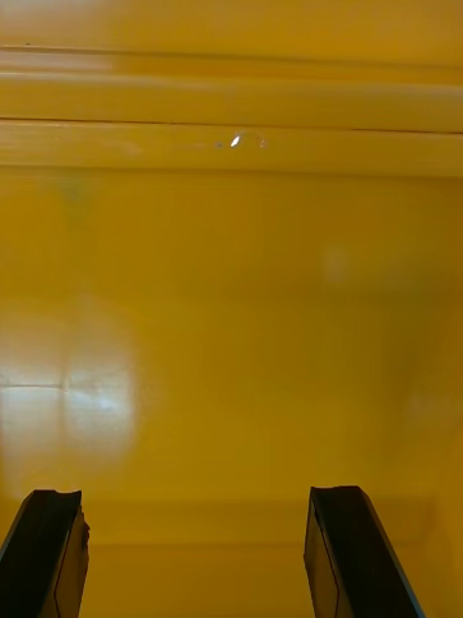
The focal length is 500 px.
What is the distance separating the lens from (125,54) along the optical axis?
203mm

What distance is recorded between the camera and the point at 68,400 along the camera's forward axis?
0.938ft

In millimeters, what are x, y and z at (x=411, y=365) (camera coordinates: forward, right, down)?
(294, 102, 32)

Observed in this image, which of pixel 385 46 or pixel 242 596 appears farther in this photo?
pixel 242 596

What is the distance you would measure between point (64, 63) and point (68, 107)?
0.194ft

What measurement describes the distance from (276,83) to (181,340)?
0.152 m

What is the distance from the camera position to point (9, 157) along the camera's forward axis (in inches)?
6.26

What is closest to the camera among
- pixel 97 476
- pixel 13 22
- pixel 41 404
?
pixel 13 22

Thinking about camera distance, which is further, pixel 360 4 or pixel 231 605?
pixel 231 605

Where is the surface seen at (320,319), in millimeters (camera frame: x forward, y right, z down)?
(274, 48, 5)

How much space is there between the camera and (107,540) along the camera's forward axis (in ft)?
1.127

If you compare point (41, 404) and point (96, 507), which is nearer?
point (41, 404)

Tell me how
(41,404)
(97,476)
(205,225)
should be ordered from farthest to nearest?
(97,476), (41,404), (205,225)

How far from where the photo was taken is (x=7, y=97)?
0.151 metres

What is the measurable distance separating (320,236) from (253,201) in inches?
1.55

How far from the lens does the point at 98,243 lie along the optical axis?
242 mm

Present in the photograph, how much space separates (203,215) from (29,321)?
10.8 cm

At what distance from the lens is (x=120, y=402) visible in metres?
0.290

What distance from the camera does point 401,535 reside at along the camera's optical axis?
0.362 metres

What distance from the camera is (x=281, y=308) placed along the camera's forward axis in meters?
0.268

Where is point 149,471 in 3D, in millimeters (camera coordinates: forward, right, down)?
(317, -51, 101)

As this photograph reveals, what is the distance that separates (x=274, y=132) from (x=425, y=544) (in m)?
0.314

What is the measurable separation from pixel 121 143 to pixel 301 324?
150mm
